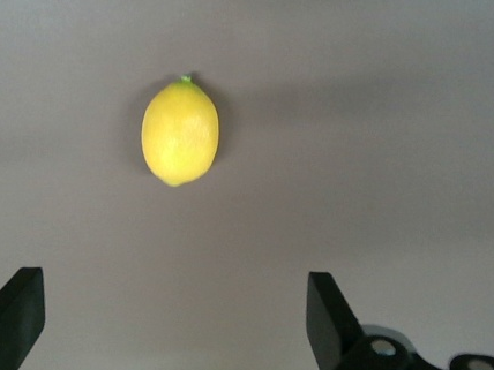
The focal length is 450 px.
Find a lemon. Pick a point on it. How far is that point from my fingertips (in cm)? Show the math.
Where the fingertips would meet: at (176, 293), depth: about 16.4 cm
Lemon: at (181, 119), depth: about 33.8 cm
Forward = object depth - fingertip depth = 33.8 - 16.4 = 17.4 cm
Right of the fingertips: about -0.7 cm
Down from the fingertips: about -6.6 cm
Distance = sqrt(forward^2 + right^2 + down^2) = sqrt(17.4^2 + (-0.7)^2 + (-6.6)^2) = 18.6 cm
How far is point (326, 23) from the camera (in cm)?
36.9
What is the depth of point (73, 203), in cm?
40.8
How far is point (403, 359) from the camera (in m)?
0.101
